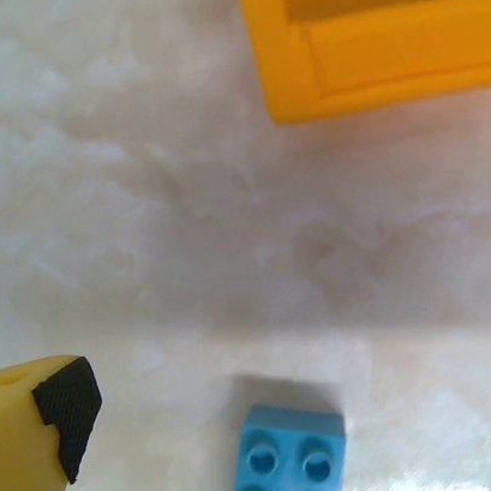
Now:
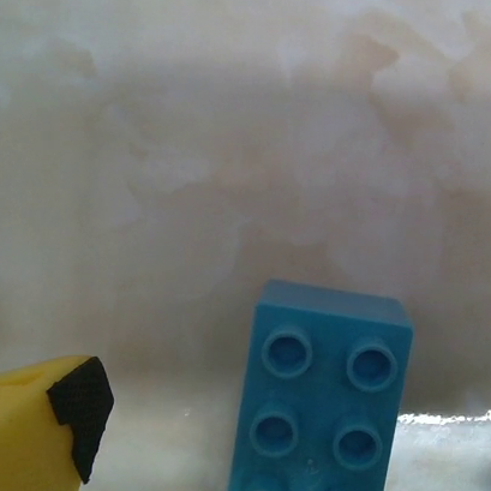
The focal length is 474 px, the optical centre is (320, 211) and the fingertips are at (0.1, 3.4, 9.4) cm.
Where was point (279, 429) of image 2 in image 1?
out of view
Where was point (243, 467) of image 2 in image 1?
out of view
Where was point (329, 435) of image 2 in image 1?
out of view
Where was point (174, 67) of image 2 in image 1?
[186, 262]
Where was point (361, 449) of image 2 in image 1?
out of view
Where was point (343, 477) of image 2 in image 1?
out of view
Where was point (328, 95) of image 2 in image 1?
[288, 276]
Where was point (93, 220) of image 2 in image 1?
[129, 367]
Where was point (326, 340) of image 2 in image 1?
[288, 448]
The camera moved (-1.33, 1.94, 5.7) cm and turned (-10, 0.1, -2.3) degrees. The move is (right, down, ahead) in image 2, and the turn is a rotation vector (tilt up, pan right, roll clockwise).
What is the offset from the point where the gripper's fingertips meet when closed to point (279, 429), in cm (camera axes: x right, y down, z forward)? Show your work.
Match in image 1: out of view, so can't triangulate
Estimated depth ~ 9.4 cm
Right of the camera = (x - centre x) * depth / focal length = (279 - 320) * 9.4 / 474 = -0.8 cm
Down from the camera = (y - centre y) * depth / focal length = (429 - 211) * 9.4 / 474 = 4.3 cm
Offset = (right, down, depth) - fingertips = (-0.8, 4.3, 9.4) - (0.1, 3.4, 9.4) = (-0.9, 0.9, 0.0) cm
Would closing now pinch that exact spot? yes
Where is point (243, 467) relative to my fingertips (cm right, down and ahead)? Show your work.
Match in image 1: out of view, so can't triangulate
Estimated depth ~ 9.6 cm
Right of the camera = (x - centre x) * depth / focal length = (243 - 320) * 9.6 / 474 = -1.6 cm
Down from the camera = (y - centre y) * depth / focal length = (467 - 211) * 9.6 / 474 = 5.2 cm
Offset = (right, down, depth) - fingertips = (-1.6, 5.2, 9.6) - (0.1, 3.4, 9.4) = (-1.7, 1.8, 0.2) cm
Would closing now pinch that exact spot? maybe
